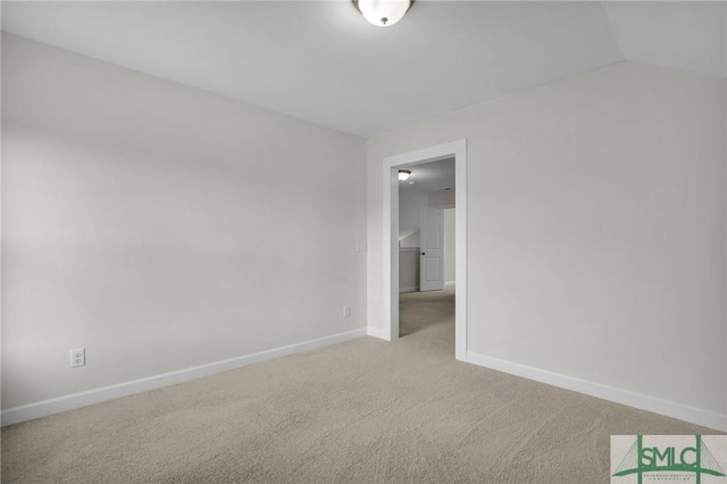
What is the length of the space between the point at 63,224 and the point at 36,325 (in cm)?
64

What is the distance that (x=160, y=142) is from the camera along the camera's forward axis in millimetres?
2586

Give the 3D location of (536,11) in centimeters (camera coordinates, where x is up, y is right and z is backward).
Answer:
(124, 93, -183)

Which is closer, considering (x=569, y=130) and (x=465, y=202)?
(x=569, y=130)

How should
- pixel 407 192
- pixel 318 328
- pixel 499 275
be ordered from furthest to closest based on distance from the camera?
pixel 407 192, pixel 318 328, pixel 499 275

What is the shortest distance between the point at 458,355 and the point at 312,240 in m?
1.83

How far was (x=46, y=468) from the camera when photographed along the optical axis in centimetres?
163

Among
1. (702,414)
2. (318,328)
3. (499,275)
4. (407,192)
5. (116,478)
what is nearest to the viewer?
(116,478)

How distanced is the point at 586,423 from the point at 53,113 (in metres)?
3.83

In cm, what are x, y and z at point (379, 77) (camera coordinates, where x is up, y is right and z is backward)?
(126, 13, -260)

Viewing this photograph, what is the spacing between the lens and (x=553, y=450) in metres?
1.77

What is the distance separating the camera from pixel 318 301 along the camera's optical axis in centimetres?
362

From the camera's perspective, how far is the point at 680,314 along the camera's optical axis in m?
2.12

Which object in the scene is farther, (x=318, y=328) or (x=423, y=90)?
(x=318, y=328)

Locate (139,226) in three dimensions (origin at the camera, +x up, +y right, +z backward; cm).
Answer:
(11, -164, -248)

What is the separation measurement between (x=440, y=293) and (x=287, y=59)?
20.6ft

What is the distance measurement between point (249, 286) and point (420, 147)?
220 cm

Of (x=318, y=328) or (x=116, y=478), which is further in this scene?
(x=318, y=328)

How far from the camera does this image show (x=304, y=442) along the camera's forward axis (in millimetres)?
1845

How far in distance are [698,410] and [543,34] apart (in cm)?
244

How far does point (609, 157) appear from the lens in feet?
7.81

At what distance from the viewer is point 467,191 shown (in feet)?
10.4

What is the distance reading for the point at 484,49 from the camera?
2.20m
